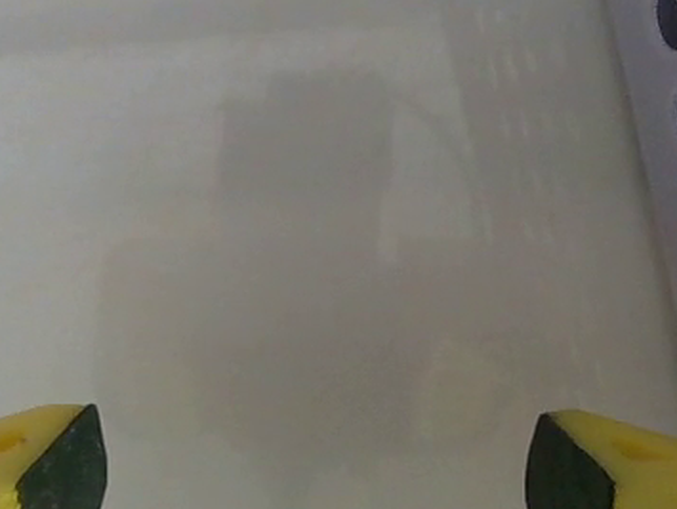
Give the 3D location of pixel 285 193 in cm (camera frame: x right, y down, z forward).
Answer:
(-0.9, -1.1, 12.8)

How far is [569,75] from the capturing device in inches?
5.01

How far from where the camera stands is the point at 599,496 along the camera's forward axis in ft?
0.256

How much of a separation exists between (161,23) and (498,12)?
0.057 m

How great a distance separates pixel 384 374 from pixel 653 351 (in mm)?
47

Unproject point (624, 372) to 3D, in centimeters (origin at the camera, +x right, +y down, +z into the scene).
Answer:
(5.0, 2.0, 13.6)

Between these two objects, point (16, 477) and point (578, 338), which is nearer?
point (16, 477)

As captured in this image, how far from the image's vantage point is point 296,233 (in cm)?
12.9

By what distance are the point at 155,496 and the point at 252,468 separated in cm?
1.8

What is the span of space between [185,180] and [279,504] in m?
0.060

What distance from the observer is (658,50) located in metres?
0.117

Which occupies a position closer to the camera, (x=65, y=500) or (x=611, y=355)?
(x=65, y=500)

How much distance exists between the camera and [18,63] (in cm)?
12.2

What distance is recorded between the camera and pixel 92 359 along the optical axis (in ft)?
0.431

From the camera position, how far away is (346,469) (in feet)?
0.449

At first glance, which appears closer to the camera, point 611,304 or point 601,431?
point 601,431

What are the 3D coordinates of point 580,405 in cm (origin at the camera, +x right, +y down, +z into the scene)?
(4.3, 2.6, 13.7)

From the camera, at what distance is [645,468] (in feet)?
0.256

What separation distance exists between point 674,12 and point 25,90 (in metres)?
0.104

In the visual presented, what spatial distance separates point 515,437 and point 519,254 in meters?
0.033

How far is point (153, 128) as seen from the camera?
125 mm
